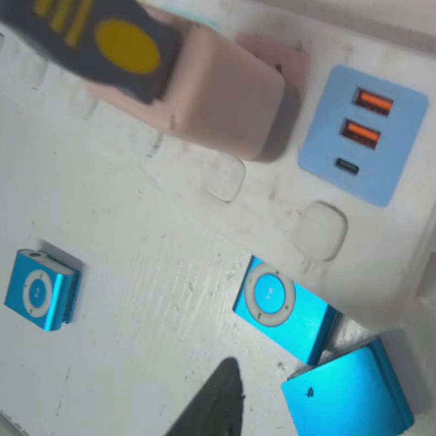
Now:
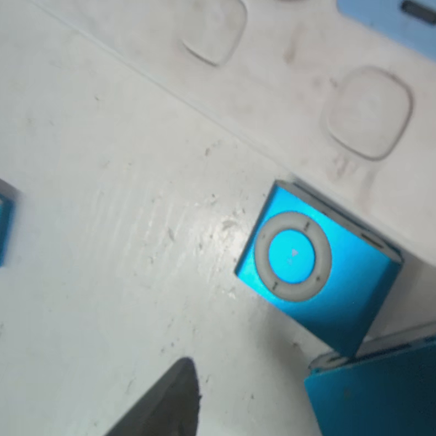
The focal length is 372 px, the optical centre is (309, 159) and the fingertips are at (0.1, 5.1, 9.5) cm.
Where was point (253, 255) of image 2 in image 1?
[244, 295]
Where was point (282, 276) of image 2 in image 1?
[264, 309]
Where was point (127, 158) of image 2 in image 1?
[160, 232]
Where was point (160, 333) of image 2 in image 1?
[184, 364]
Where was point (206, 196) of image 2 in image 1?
[214, 256]
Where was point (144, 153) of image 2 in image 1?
[171, 228]
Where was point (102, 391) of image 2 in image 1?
[142, 415]
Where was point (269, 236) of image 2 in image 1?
[254, 280]
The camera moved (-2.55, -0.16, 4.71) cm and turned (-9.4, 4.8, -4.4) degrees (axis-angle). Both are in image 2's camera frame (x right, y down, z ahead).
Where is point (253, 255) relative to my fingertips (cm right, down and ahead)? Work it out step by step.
In image 1: (244, 295)
Lens distortion: small
With the camera's turn undone = (244, 295) rotated by (9.4, -4.8, 4.4) degrees = (207, 225)
Parallax in x = 207 - 253 = -46 px
Pixels from centre = 207 - 309 = -102 px
Depth = (focal length · move right - pixels from centre · move ahead) / parallax = (372 · (-2.55) - (-102) · 4.71) / (-46) = (-948.6 - (-480.42)) / (-46) = -468.18 / (-46) = 10.2 cm
Right of the camera = (x - centre x) · depth / focal length = (253 - 309) · 10.2 / 372 = -1.5 cm
Down from the camera = (y - centre y) · depth / focal length = (255 - 159) · 10.2 / 372 = 2.6 cm
From the fingertips = (right, down, depth) - fingertips = (-1.5, 2.6, 10.2) - (0.1, 5.1, 9.5) = (-1.6, -2.5, 0.7) cm
Between the fingers? no
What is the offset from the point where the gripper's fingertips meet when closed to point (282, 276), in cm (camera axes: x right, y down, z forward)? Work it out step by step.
In image 1: (264, 309)
Lens distortion: small
With the camera's turn undone = (264, 309) rotated by (9.4, -4.8, 4.4) degrees = (226, 239)
Parallax in x = 226 - 282 = -56 px
Pixels from centre = 226 - 309 = -83 px
Depth = (focal length · move right - pixels from centre · move ahead) / parallax = (372 · (-2.55) - (-83) · 4.71) / (-56) = (-948.6 - (-390.93)) / (-56) = -557.67 / (-56) = 10.0 cm
Right of the camera ≈ -0.7 cm
Down from the camera ≈ 2.9 cm
From the fingertips = (right, down, depth) - fingertips = (-0.7, 2.9, 10.0) - (0.1, 5.1, 9.5) = (-0.8, -2.2, 0.5) cm
Between the fingers? maybe
